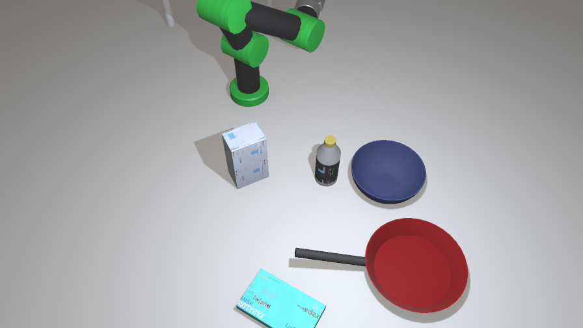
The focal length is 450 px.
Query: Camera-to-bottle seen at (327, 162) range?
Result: 116 cm
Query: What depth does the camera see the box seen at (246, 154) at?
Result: 115 cm
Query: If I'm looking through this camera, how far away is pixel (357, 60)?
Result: 156 cm
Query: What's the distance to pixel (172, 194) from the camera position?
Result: 123 cm
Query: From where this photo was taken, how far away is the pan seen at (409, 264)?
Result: 111 cm
